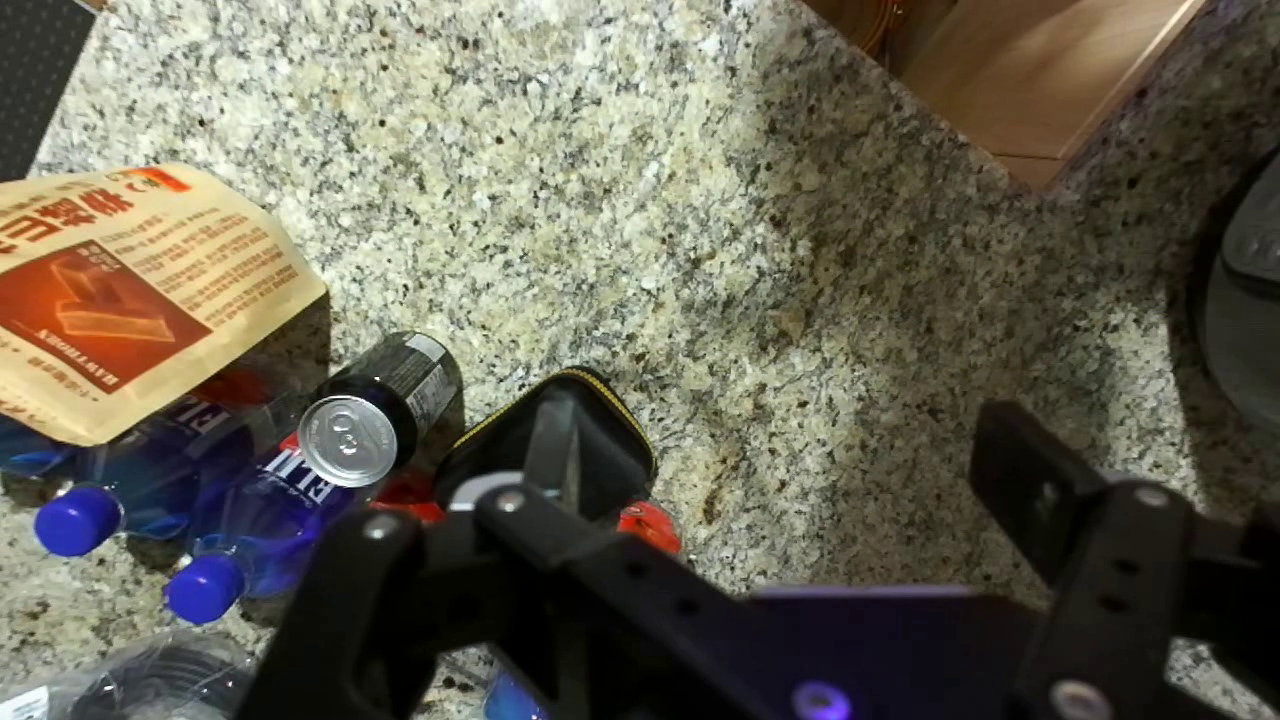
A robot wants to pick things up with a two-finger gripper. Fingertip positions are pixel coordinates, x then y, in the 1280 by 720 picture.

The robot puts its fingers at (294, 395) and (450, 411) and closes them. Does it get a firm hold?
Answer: Yes

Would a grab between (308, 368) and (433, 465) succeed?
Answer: Yes

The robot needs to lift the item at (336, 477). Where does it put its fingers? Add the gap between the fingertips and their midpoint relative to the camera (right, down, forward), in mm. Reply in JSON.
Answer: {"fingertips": [[314, 367], [427, 465]], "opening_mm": 85, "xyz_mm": [-159, 33, 429]}

